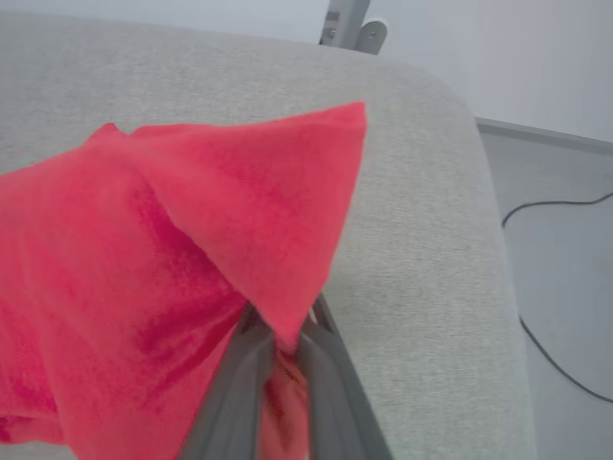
The grey metal stand at pixel x=346, y=25 is farther from the camera than the spot at x=377, y=198 by 10.1 inches.
The spot at x=213, y=85 and the grey metal stand at pixel x=346, y=25 are 13.4 inches apart.
As far as I can tell, the spot at x=506, y=319 is 10.1 inches from the camera.
